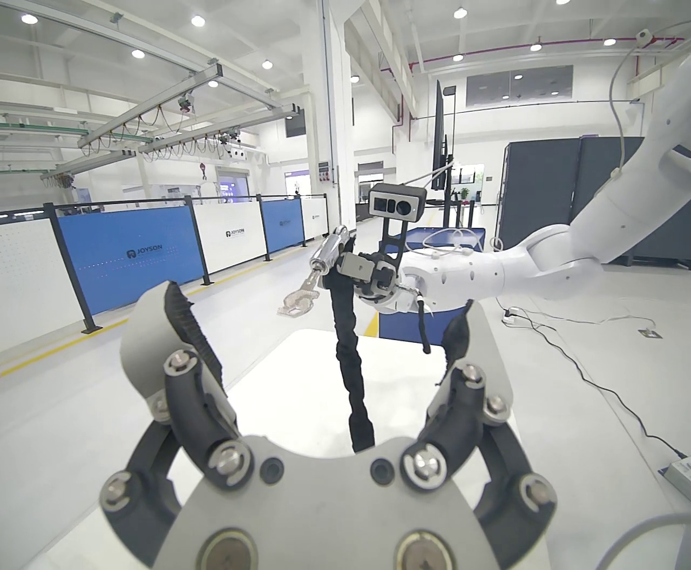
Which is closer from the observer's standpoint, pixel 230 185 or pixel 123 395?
pixel 123 395

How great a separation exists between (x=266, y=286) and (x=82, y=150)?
5266 millimetres

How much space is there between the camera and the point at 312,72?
4.482 m

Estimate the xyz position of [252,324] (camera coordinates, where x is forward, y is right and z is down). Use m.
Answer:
(2.303, -0.697, 0.317)

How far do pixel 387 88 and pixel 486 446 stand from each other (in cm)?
824.4

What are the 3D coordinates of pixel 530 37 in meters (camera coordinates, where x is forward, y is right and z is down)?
(4.535, 3.974, -4.984)

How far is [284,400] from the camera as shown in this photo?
0.564 meters

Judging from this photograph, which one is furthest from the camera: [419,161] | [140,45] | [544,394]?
[419,161]

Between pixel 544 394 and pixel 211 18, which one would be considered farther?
pixel 211 18

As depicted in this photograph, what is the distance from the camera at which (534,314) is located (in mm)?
2070

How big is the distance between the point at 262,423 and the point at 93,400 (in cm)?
164.0

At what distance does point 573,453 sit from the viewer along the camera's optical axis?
3.155ft

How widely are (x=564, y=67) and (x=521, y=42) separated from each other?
1048mm

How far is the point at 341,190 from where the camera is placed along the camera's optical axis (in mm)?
5357

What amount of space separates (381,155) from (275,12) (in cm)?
386.4

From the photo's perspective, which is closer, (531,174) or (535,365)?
(535,365)

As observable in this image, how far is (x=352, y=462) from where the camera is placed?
0.060 metres

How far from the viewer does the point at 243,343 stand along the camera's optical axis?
6.600 ft

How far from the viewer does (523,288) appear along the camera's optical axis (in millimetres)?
428

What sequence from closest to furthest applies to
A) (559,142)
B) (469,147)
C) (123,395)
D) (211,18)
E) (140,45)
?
(123,395), (559,142), (140,45), (211,18), (469,147)

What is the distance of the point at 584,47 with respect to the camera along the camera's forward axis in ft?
14.356

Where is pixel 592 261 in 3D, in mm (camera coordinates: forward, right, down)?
(380, 412, -43)

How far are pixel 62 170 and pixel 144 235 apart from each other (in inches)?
172.27
